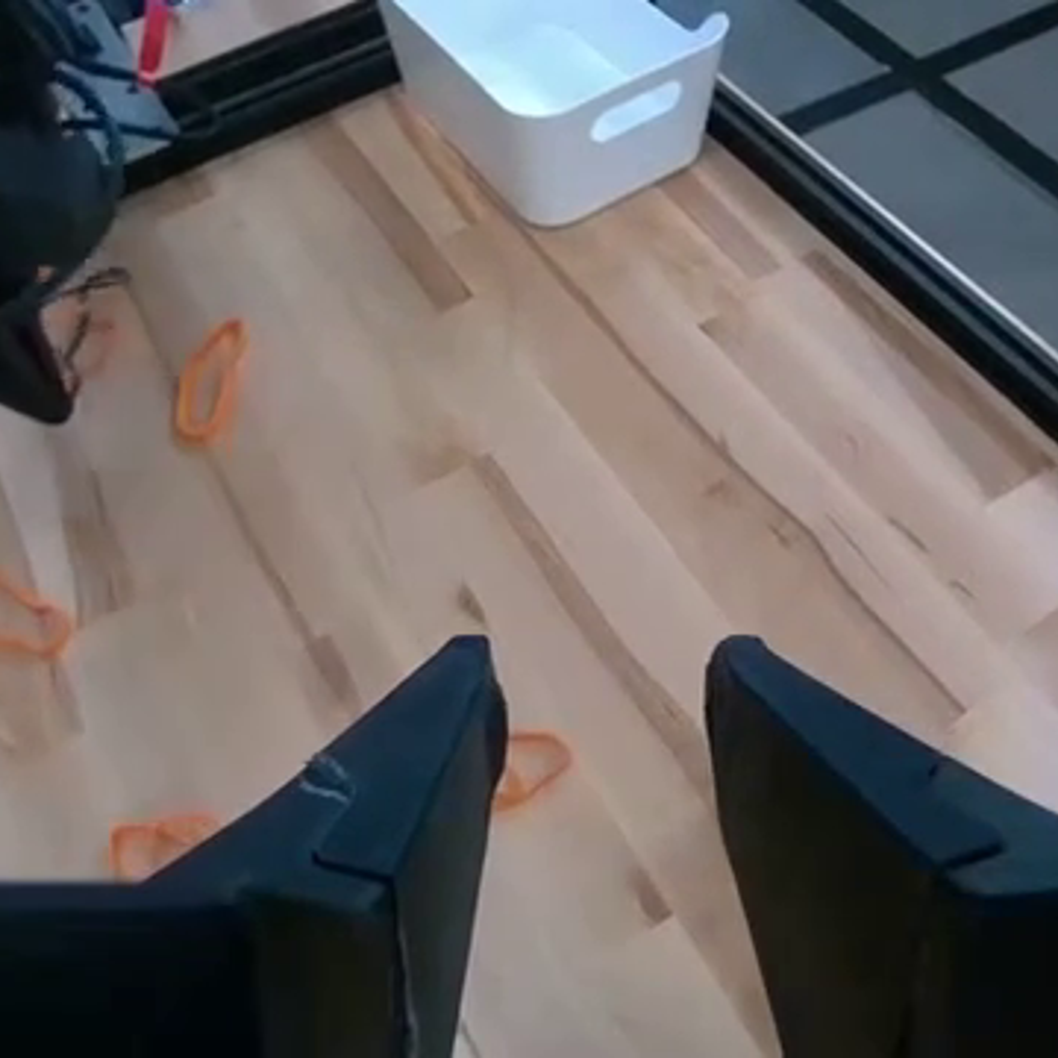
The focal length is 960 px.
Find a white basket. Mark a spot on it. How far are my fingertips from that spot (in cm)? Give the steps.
Where the fingertips would meet: pixel (620, 690), depth ~ 10.9 cm
White basket: pixel (527, 54), depth ~ 62.4 cm
Forward = object depth - fingertip depth = 62.4 - 10.9 = 51.5 cm
Right of the fingertips ~ -1.1 cm
Down from the fingertips ~ -32.8 cm
Straight-line distance = sqrt(forward**2 + right**2 + down**2) = sqrt(51.5**2 + (-1.1)**2 + (-32.8)**2) = 61.1 cm
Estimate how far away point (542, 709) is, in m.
0.40
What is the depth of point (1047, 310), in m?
1.61
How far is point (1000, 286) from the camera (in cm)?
164.7
